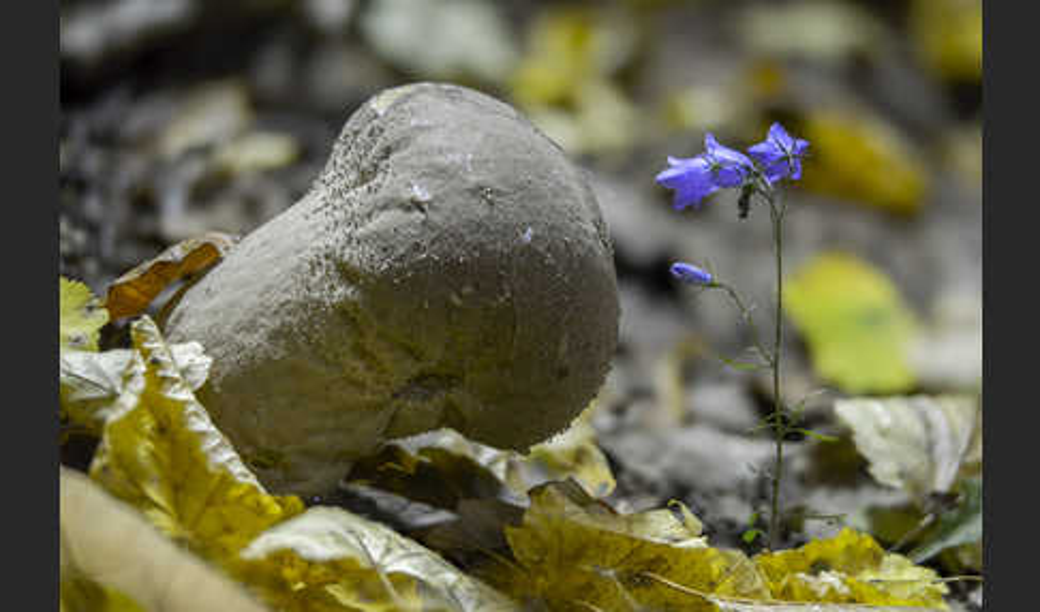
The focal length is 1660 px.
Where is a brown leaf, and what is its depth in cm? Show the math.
Position in the image: (165, 272)
Endpoints: (108, 307), (227, 234)
Span in the image = √((227 - 108)² + (307 - 234)²) = 140 px
Real span ≈ 3.7 cm
Depth = focal length × real span / span in the image = 1660 × 3.7 / 140 = 43.9 cm
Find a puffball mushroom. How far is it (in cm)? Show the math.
Position in the image: (409, 294)
Endpoints: (208, 409), (589, 191)
Span in the image = √((589 - 208)² + (409 - 191)²) = 439 px
Real span ≈ 10.7 cm
Depth = focal length × real span / span in the image = 1660 × 10.7 / 439 = 40.5 cm
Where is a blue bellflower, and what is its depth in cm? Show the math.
Position in the image: (705, 172)
Endpoints: (666, 187), (745, 157)
Span in the image = √((745 - 666)² + (187 - 157)²) = 85 px
Real span ≈ 2.1 cm
Depth = focal length × real span / span in the image = 1660 × 2.1 / 85 = 41.0 cm
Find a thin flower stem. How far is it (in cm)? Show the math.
Position in the image: (775, 373)
Endpoints: (771, 193), (771, 548)
Span in the image = 548 - 193 = 355 px
Real span ≈ 9.2 cm
Depth = focal length × real span / span in the image = 1660 × 9.2 / 355 = 43.0 cm
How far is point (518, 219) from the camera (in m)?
0.391
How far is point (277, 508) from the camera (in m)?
0.379
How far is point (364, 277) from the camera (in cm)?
39.3
